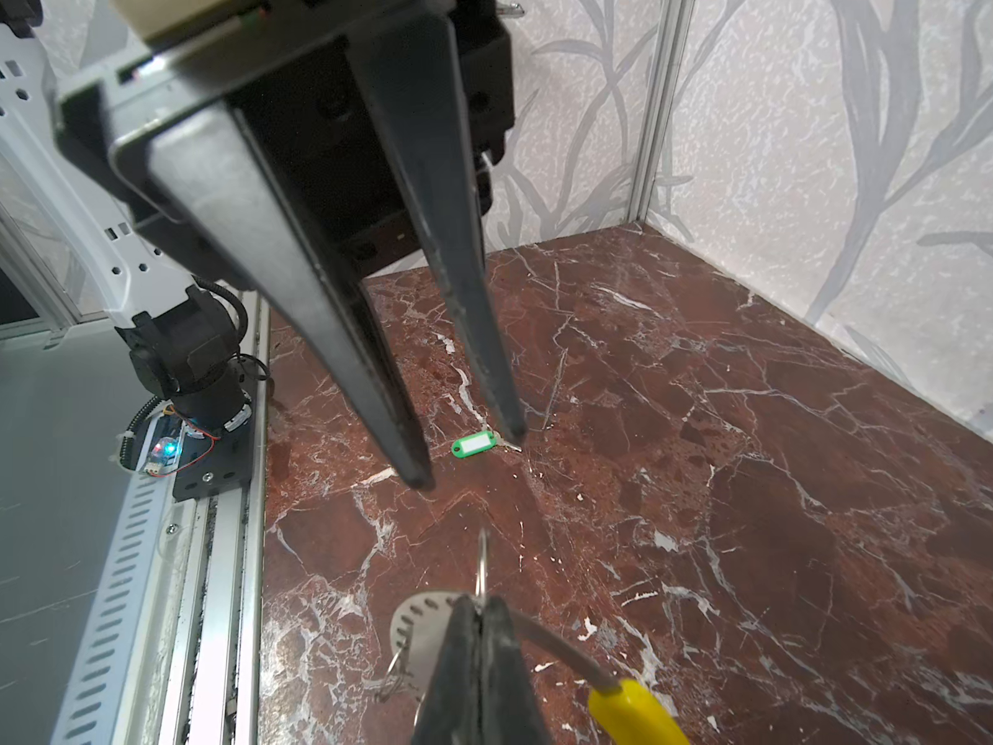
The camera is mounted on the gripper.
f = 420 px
Operator: Determine whether the green-tagged key at pixel (475, 443) is within 0.2 m of the end-effector fingertips. (Y/N)
Robot: N
